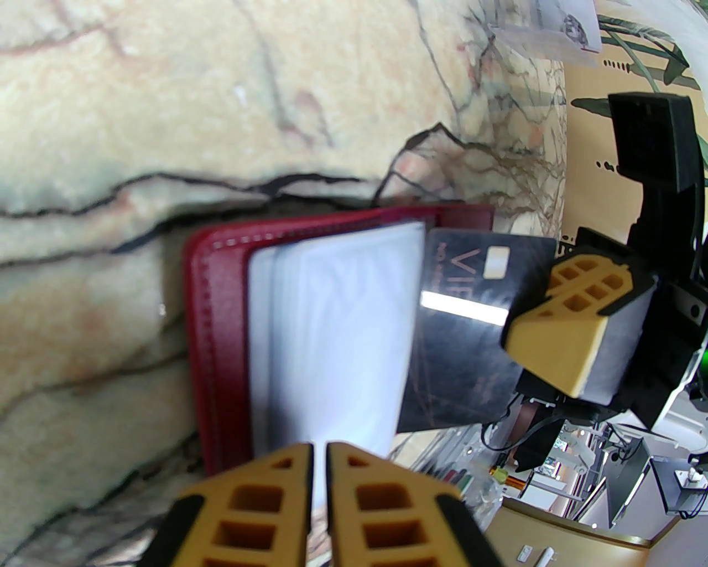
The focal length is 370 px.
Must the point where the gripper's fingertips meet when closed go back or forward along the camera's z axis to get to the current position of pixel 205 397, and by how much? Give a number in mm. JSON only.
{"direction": "back", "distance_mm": 18}

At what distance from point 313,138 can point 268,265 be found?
0.113 feet

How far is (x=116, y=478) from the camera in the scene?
0.06 m

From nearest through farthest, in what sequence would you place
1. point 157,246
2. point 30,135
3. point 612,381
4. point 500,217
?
point 30,135 → point 157,246 → point 612,381 → point 500,217

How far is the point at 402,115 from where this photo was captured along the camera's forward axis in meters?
0.11

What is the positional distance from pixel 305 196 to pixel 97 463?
0.262 feet

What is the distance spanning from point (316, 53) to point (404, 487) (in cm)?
10.1

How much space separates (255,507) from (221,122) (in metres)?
0.08

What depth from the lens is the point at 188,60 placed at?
5.8 centimetres

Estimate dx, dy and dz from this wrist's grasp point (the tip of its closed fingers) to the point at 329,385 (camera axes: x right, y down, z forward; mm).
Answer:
(7, -15, 5)

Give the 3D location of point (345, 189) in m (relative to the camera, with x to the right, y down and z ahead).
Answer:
(0.007, -0.022, 0.099)

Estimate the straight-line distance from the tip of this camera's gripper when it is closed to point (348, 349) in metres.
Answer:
0.03

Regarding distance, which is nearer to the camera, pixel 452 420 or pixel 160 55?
pixel 160 55

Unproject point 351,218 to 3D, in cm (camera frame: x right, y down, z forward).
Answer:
(0.8, -1.3, 9.3)

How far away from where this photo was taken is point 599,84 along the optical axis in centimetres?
41.6

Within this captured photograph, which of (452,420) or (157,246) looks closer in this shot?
(157,246)

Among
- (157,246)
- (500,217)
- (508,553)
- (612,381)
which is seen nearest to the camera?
(157,246)

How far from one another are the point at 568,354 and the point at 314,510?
0.12 meters

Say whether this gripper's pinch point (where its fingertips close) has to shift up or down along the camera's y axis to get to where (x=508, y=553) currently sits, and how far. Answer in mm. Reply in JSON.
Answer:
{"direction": "down", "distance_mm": 2291}

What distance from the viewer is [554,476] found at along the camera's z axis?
364.3 centimetres

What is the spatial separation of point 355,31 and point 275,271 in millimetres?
71

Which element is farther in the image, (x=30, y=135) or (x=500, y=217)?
(x=500, y=217)

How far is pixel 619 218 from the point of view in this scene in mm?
473

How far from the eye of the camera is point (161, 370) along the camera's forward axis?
0.07m

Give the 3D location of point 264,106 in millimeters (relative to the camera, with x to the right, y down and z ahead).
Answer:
(-12, -36, 74)

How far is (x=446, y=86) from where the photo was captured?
0.13m

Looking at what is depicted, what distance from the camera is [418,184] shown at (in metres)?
0.13
